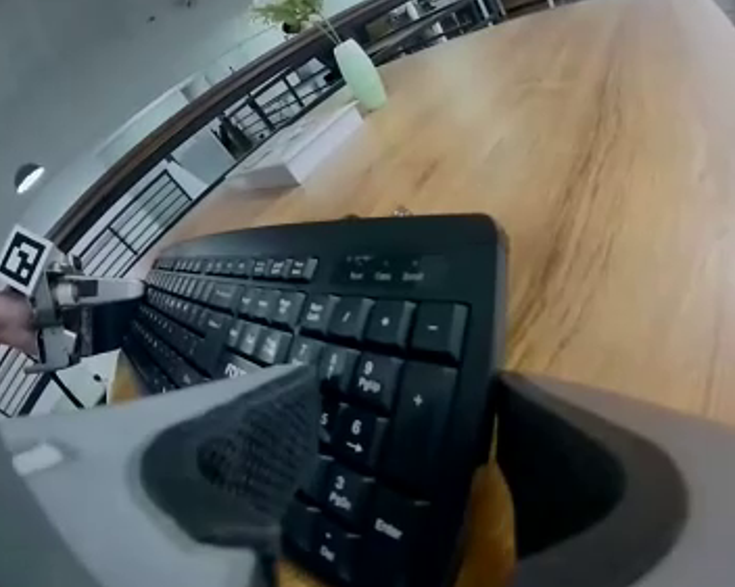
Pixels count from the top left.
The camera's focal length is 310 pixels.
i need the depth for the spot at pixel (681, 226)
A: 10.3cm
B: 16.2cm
A: 10.3cm
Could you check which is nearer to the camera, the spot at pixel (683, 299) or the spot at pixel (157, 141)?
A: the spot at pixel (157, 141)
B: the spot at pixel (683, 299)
B: the spot at pixel (683, 299)
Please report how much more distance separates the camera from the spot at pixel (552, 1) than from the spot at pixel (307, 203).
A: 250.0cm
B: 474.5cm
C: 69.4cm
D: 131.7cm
A: 250.0cm
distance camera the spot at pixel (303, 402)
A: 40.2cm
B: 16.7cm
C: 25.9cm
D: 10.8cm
D: 10.8cm
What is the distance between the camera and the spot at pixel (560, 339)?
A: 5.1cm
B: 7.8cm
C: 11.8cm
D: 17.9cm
C: 11.8cm
